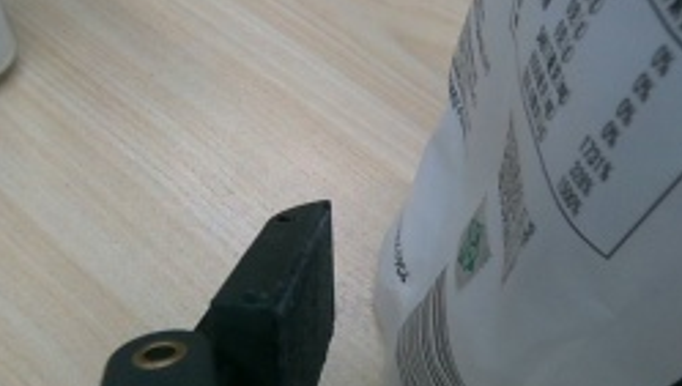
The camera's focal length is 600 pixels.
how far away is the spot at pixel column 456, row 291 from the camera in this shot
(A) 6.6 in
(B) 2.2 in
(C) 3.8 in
C
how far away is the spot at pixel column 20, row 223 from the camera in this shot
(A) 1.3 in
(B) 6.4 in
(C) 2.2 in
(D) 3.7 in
B
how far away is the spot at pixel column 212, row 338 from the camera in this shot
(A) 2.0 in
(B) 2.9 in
B
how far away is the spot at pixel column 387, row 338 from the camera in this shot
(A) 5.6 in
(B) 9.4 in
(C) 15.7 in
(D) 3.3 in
A
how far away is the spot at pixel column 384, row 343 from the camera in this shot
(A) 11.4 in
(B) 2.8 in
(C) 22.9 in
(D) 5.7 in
D
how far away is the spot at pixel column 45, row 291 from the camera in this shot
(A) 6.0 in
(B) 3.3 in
A
